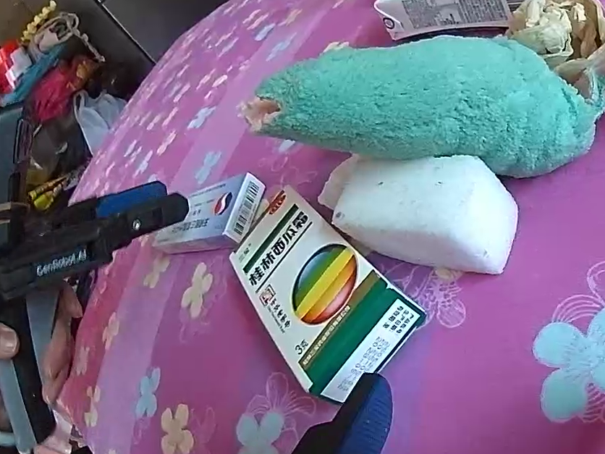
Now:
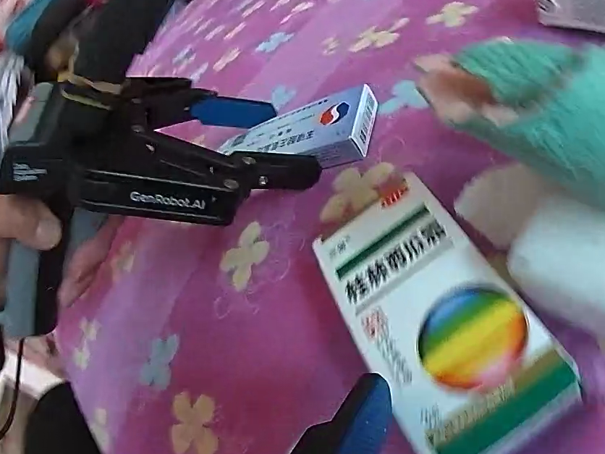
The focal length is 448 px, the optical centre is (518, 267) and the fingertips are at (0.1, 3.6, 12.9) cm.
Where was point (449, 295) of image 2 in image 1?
[309, 259]
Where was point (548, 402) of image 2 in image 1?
[381, 317]
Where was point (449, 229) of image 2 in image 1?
[310, 214]
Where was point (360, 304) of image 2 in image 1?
[258, 286]
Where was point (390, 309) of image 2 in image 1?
[275, 282]
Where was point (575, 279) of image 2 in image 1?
[370, 217]
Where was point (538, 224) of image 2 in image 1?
[347, 187]
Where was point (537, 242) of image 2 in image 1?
[346, 200]
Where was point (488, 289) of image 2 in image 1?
[333, 246]
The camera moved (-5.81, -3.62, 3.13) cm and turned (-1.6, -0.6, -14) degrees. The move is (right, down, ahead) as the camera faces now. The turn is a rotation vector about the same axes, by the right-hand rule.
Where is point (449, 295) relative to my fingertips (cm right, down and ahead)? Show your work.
Same point in image 1: (309, 259)
Lens distortion: too large to triangulate
Depth by eye ~ 13.7 cm
Right of the camera = (x - centre x) * depth / focal length = (449 - 518) * 13.7 / 448 = -2.1 cm
Down from the camera = (y - centre y) * depth / focal length = (295 - 267) * 13.7 / 448 = 0.9 cm
From the fingertips = (right, down, depth) - fingertips = (-2.1, 0.9, 13.7) - (0.1, 3.6, 12.9) = (-2.2, -2.7, 0.8) cm
Between the fingers? no
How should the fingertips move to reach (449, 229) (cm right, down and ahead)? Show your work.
Same point in image 1: (310, 214)
Lens distortion: too large to triangulate
Depth by eye ~ 15.0 cm
Right of the camera = (x - centre x) * depth / focal length = (449 - 518) * 15.0 / 448 = -2.3 cm
Down from the camera = (y - centre y) * depth / focal length = (229 - 267) * 15.0 / 448 = -1.3 cm
From the fingertips = (right, down, depth) - fingertips = (-2.3, -1.3, 15.0) - (0.1, 3.6, 12.9) = (-2.4, -4.9, 2.1) cm
Between the fingers? no
